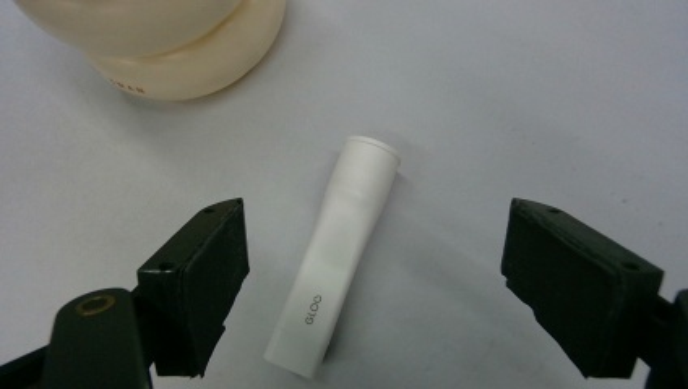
Q1. how long the glue tube seen at (338, 250) in real life
In inches, please. No need to be exact. Leave out the unit.
A1. 4

Q2. 1.7in of clearance, enough for the glue tube seen at (338, 250)?
A2. yes

Q3. Tell me how far into the scene the pot seen at (153, 44) sits, measured from the camera. In inches, please. No need to be exact. Leave out the unit.
A3. 5

